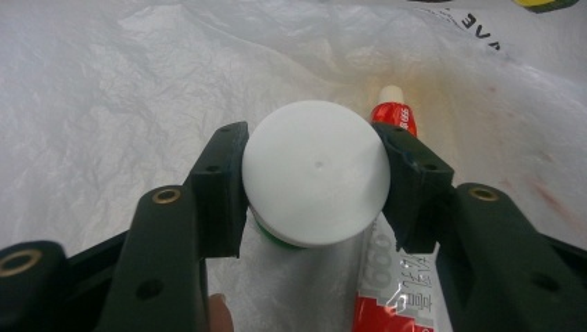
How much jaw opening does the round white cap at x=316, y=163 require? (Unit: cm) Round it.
Maybe 4 centimetres.
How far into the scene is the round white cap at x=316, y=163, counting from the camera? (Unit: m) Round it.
Roughly 0.08 metres from the viewpoint.
